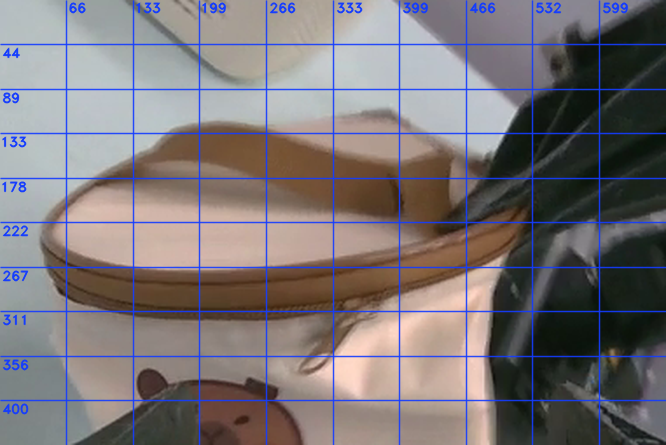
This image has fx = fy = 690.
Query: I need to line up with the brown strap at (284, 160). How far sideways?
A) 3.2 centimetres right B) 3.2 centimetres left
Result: B
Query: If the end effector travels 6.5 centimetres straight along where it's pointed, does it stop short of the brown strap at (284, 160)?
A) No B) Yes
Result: B
